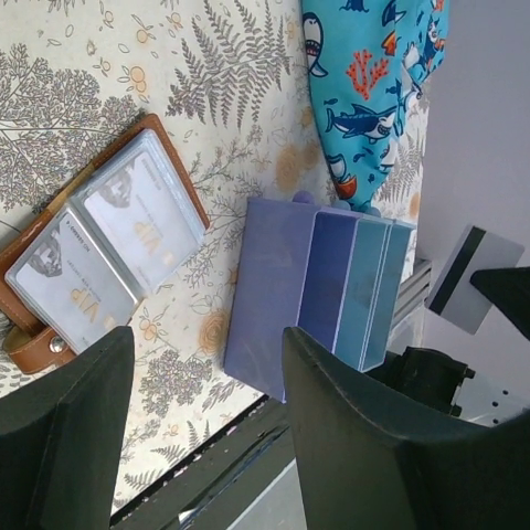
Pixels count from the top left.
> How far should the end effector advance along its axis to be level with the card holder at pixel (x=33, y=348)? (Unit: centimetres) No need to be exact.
6cm more.
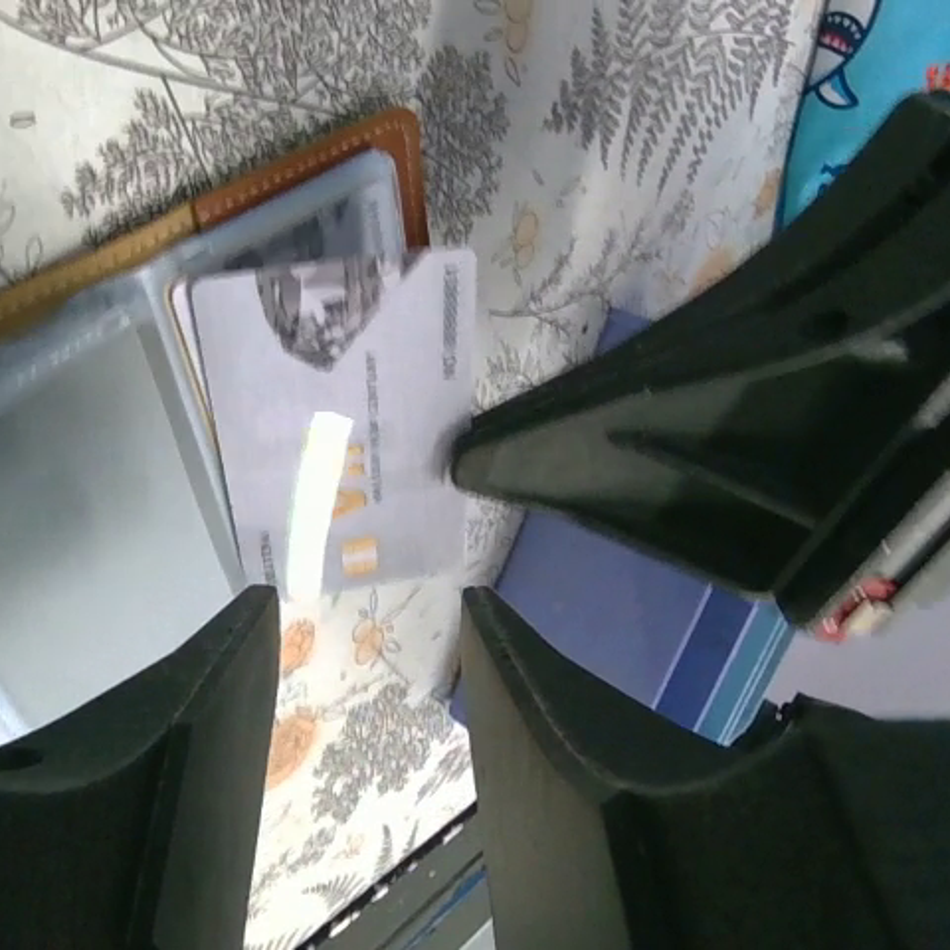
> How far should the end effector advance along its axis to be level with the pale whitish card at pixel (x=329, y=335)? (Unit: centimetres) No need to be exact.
5cm more.
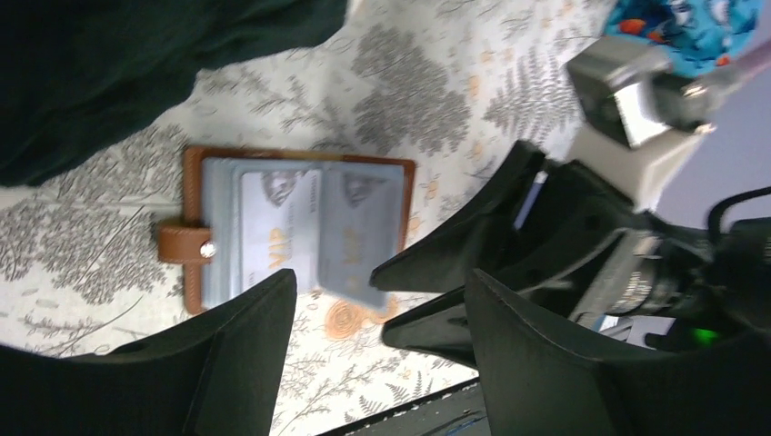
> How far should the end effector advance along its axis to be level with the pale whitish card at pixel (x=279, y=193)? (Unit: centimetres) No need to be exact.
9cm more.
